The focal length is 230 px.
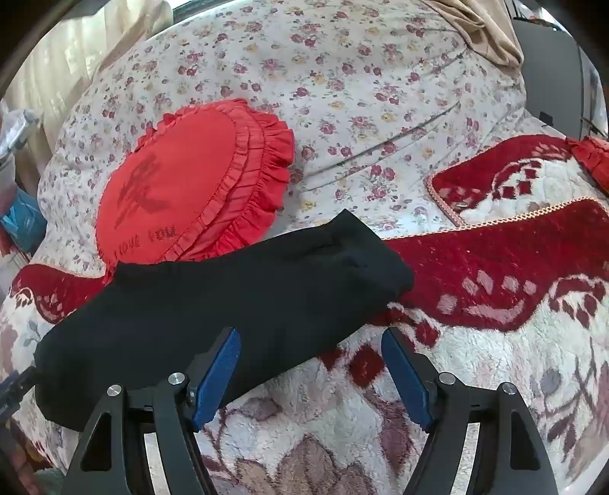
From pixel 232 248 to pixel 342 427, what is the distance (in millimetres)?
256

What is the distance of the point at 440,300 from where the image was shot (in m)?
0.185

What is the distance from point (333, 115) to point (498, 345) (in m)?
0.441

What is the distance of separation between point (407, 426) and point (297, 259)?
0.173m

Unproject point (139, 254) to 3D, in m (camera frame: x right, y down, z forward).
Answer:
(-0.240, -0.022, 0.275)

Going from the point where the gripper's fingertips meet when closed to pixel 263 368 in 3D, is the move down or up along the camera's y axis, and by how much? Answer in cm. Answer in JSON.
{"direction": "down", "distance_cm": 3.6}

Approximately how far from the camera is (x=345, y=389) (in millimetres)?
155

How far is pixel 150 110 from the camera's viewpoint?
13.95 inches

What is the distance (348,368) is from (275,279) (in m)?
0.100

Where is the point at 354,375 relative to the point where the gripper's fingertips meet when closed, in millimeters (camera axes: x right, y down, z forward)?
(35, 43, 31)

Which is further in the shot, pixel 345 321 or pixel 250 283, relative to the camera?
pixel 250 283

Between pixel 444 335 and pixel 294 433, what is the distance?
140 mm

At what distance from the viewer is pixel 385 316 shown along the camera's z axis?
18.7 cm

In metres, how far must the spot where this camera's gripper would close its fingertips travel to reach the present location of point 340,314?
0.050

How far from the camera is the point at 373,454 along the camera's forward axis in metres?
0.119

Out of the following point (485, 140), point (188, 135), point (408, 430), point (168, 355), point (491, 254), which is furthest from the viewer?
point (485, 140)

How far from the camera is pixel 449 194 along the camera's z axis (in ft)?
1.111

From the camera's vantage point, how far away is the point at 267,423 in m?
0.143

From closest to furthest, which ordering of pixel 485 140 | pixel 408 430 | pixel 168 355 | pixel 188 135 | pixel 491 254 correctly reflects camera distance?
pixel 408 430, pixel 168 355, pixel 491 254, pixel 188 135, pixel 485 140

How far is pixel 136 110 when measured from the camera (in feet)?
1.142

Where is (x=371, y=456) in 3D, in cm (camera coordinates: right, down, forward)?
(4.5, 12.9, 11.8)

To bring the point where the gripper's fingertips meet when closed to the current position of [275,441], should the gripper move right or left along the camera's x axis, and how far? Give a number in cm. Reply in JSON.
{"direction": "left", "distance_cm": 2.3}

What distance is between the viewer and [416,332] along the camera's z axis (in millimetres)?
171

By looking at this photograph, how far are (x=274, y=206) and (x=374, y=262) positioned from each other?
0.619 feet

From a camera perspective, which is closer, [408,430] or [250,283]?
[408,430]

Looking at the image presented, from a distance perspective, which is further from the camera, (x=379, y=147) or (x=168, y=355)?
(x=379, y=147)

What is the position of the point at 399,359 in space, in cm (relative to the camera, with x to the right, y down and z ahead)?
(4.0, 3.8, 8.9)
